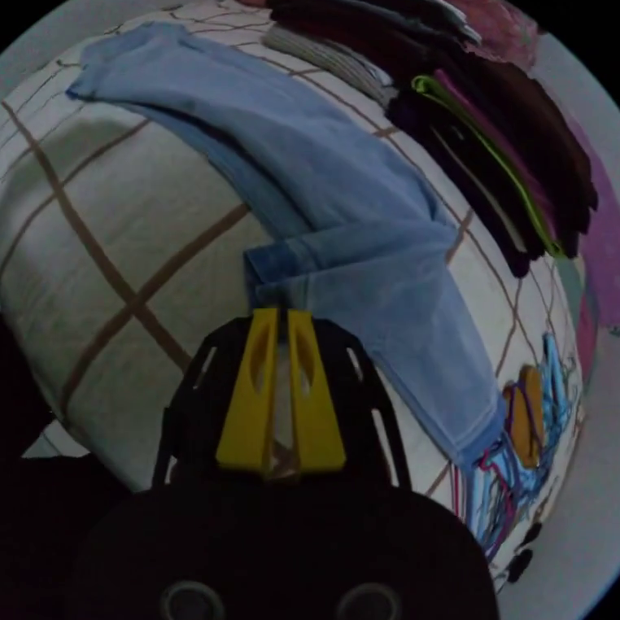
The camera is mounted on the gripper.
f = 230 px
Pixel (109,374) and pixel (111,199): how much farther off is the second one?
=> 0.029 meters
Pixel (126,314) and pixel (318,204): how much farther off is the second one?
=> 0.066 meters
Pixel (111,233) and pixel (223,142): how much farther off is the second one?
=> 0.046 meters
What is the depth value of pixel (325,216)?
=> 0.263 meters
